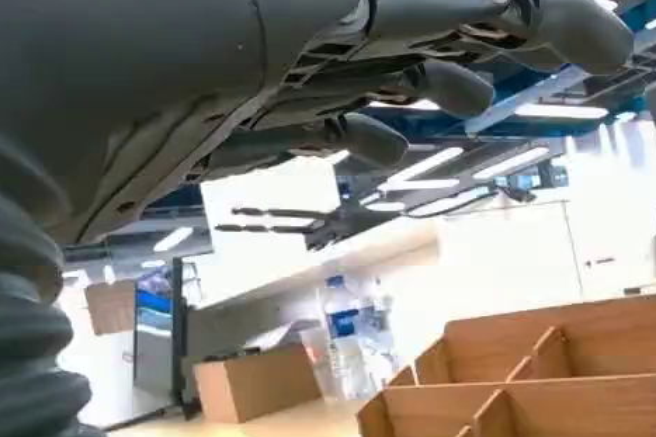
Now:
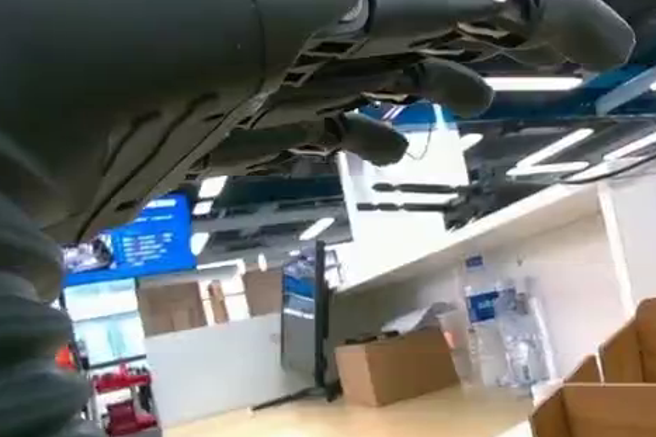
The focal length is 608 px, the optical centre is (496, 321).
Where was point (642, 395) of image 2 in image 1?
[436, 393]
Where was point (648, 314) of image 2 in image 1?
[450, 332]
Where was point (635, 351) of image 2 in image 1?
[443, 362]
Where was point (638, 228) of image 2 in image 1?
[471, 256]
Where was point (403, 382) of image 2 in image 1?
[265, 397]
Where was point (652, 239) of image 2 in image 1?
[483, 266]
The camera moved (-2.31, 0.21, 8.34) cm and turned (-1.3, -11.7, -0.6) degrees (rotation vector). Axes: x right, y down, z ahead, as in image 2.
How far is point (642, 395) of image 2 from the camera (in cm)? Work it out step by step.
Same point in image 1: (436, 393)
Lens distortion: small
Without the rotation = (436, 393) rotated by (1.3, 11.7, 0.6) degrees = (560, 379)
Shift in x = 560 - 642 = -82 px
Pixels from centre = 560 - 496 = 64 px
Depth = (focal length * move right - pixels from centre * move ahead) / shift = (608 * (-2.31) - 64 * 8.34) / (-82) = (-1404.48 - 533.76) / (-82) = -1938.24 / (-82) = 23.6 cm
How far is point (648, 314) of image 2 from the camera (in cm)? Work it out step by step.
Same point in image 1: (450, 332)
Lens distortion: small
Without the rotation = (450, 332) rotated by (1.3, 11.7, 0.6) degrees = (575, 318)
Shift in x = 575 - 648 = -73 px
Pixels from centre = 575 - 496 = 79 px
Depth = (focal length * move right - pixels from centre * move ahead) / shift = (608 * (-2.31) - 79 * 8.34) / (-73) = (-1404.48 - 658.86) / (-73) = -2063.34 / (-73) = 28.3 cm
